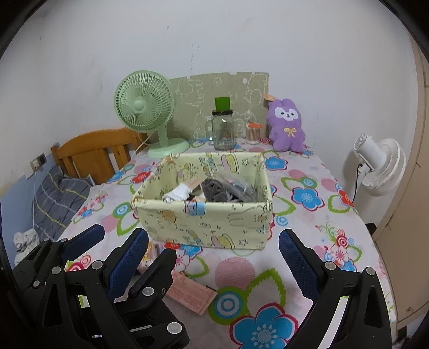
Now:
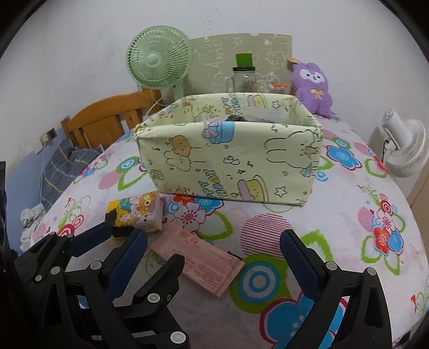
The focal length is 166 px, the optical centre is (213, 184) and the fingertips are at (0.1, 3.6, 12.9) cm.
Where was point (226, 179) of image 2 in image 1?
[203, 235]
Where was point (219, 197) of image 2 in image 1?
[199, 245]
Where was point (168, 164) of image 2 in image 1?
[160, 224]
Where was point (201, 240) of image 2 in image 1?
[187, 278]
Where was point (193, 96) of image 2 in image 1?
[175, 153]
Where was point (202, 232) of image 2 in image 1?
[187, 272]
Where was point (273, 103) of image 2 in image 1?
[243, 161]
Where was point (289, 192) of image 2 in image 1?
[250, 242]
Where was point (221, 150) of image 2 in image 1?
[197, 219]
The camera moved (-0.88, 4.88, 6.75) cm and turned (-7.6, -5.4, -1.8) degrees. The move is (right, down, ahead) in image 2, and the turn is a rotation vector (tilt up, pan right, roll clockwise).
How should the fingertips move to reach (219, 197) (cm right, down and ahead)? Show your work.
Match in image 1: (199, 245)
Lens distortion: too large to triangulate
Depth ≈ 19.7 cm
Right of the camera = (x − centre x) × depth / focal length = (219 − 213) × 19.7 / 166 = 0.7 cm
Down from the camera = (y − centre y) × depth / focal length = (197 − 184) × 19.7 / 166 = 1.5 cm
Offset = (right, down, depth) − fingertips = (0.7, 1.5, 19.7) − (0.1, 3.6, 12.9) = (0.6, -2.1, 6.8) cm
Would closing now pinch that exact spot? no
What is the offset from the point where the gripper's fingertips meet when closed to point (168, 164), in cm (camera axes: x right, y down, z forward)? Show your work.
Match in image 1: (160, 224)
Lens distortion: too large to triangulate
Depth ≈ 17.8 cm
Right of the camera ≈ -5.0 cm
Down from the camera ≈ -2.2 cm
Offset = (right, down, depth) − fingertips = (-5.0, -2.2, 17.8) − (0.1, 3.6, 12.9) = (-5.1, -5.8, 4.9) cm
Would closing now pinch that exact spot? no
